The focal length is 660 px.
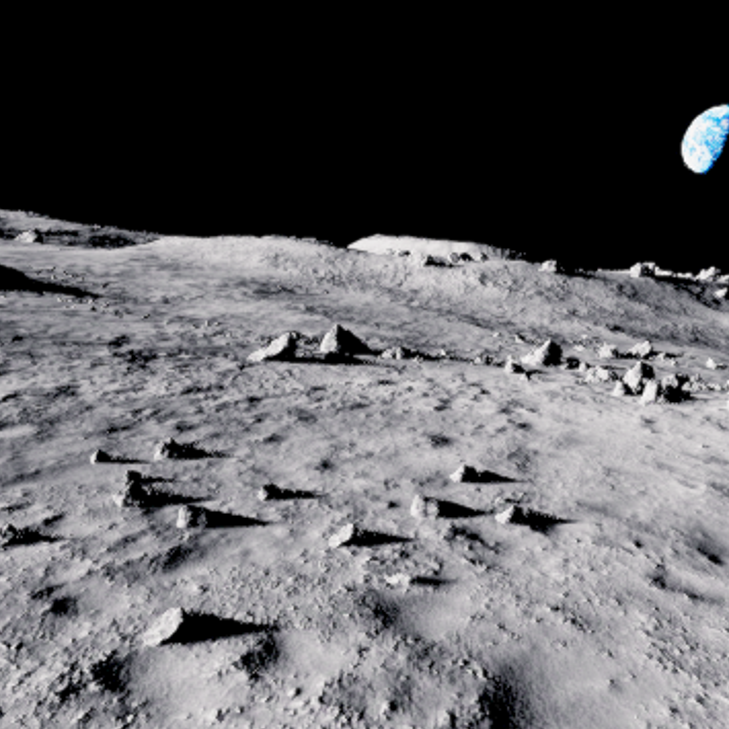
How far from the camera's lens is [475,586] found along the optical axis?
6.16m

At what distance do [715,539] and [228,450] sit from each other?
809 centimetres

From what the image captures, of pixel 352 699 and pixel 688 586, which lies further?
pixel 688 586

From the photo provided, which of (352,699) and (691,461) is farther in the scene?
(691,461)

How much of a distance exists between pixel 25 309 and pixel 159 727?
128 ft

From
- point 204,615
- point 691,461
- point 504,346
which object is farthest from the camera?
point 504,346

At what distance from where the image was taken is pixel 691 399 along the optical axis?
18659 mm

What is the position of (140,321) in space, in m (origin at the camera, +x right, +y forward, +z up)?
(-11.62, 38.76, 1.94)

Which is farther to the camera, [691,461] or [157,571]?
[691,461]

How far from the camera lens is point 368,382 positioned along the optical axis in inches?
879

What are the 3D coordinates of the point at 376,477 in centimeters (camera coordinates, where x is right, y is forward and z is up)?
(22, 1016, -178)

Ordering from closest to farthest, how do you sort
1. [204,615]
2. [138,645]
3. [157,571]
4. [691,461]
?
[138,645] → [204,615] → [157,571] → [691,461]

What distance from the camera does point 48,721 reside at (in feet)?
14.2

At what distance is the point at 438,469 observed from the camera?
10.6m

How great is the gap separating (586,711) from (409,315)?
5970cm

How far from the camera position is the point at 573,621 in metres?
5.38

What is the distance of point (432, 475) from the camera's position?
10.3 m

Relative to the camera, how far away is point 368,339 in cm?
4105

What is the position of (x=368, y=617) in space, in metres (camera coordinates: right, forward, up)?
(0.04, 5.60, -2.23)

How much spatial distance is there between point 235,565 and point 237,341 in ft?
90.3

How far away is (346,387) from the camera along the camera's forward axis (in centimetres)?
2102

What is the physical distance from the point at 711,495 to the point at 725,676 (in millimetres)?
5091

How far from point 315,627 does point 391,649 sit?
75 centimetres
